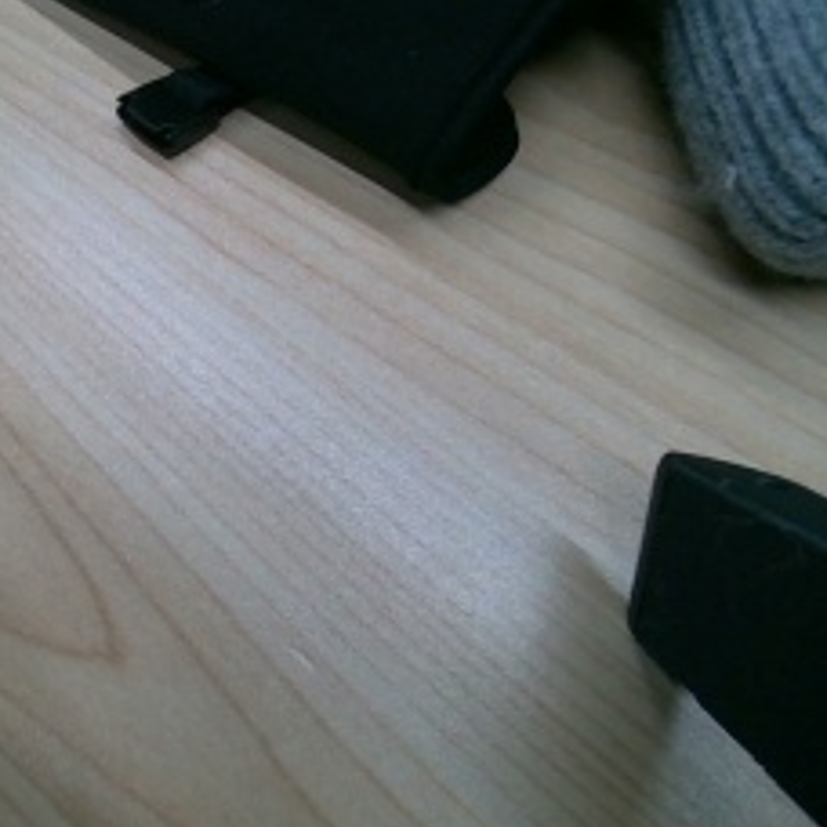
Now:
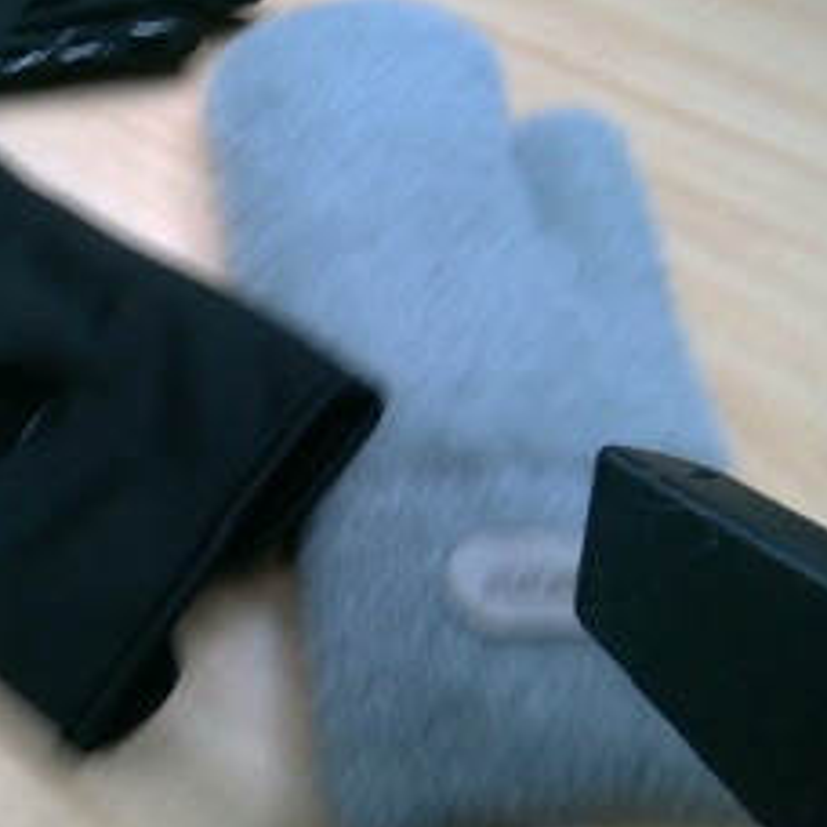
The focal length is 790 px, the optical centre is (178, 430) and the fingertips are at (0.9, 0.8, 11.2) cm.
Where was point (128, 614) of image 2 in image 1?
[467, 57]
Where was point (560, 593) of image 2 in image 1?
out of view
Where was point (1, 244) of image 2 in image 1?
out of view
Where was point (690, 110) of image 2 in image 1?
out of view
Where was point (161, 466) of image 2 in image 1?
out of view
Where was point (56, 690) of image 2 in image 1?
[395, 138]
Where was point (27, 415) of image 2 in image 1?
out of view
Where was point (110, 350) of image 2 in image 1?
out of view
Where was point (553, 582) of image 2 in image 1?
out of view
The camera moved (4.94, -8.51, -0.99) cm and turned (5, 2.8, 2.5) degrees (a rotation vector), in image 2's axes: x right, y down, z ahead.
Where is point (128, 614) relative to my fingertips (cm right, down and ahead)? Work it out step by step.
Same point in image 1: (467, 57)
Lens distortion: small
With the camera's turn undone = (467, 57) rotated by (-5, -2.8, -2.5) degrees = (400, 133)
Disparity in y = 133 − 614 = -481 px
Pixels from centre = 133 − 430 = -297 px
Depth = (focal length × move down − pixels from centre × move ahead) ÷ disparity = (790 × (-8.51) − (-297) × (-0.99)) ÷ (-481) = (-6722.9 − 294.03) ÷ (-481) = -7016.93 ÷ (-481) = 14.6 cm
Right of the camera = (x − centre x) × depth ÷ focal length = (128 − 178) × 14.6 ÷ 790 = -0.9 cm
Down from the camera = (y − centre y) × depth ÷ focal length = (614 − 430) × 14.6 ÷ 790 = 3.4 cm
Offset = (right, down, depth) − fingertips = (-0.9, 3.4, 14.6) − (0.9, 0.8, 11.2) = (-1.8, 2.6, 3.4) cm
Between the fingers? no
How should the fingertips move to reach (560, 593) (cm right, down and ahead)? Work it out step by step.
Same point in image 1: out of view, so can't triangulate
Estimated depth ≈ 13.5 cm
Right of the camera = (x − centre x) × depth ÷ focal length = (560 − 178) × 13.5 ÷ 790 = 6.5 cm
Down from the camera = (y − centre y) × depth ÷ focal length = (593 − 430) × 13.5 ÷ 790 = 2.8 cm
Offset = (right, down, depth) − fingertips = (6.5, 2.8, 13.5) − (0.9, 0.8, 11.2) = (5.6, 2.0, 2.3) cm
Between the fingers? no
